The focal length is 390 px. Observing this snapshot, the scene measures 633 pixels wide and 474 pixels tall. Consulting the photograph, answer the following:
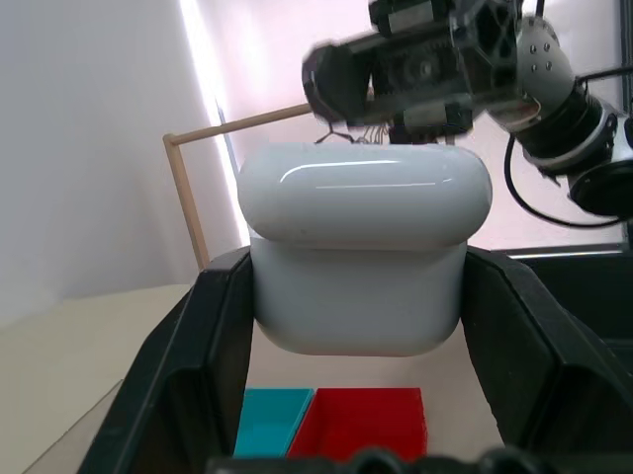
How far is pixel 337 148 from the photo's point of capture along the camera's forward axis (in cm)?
7.9

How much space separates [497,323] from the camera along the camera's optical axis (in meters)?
0.075

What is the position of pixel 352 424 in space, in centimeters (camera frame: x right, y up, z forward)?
(2.7, -13.0, 27.2)

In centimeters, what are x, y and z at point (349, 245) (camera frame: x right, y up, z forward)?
(0.7, -0.1, 8.0)

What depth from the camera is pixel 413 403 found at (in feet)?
0.836

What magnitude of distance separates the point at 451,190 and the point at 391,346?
39 millimetres

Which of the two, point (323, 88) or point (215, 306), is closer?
point (215, 306)

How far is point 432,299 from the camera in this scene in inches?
3.36

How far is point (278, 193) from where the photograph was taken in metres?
0.076

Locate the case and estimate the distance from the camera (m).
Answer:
[363, 257], 0.084 m

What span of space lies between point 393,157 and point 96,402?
16.98 inches

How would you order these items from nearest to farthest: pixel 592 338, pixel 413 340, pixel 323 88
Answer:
pixel 592 338, pixel 413 340, pixel 323 88

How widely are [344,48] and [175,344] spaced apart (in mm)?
149

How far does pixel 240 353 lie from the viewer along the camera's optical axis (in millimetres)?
80

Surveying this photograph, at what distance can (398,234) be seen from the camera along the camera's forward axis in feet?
0.251

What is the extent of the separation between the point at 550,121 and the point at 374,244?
272 mm

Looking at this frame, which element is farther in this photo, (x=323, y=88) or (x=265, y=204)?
(x=323, y=88)

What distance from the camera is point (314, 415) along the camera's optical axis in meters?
0.270
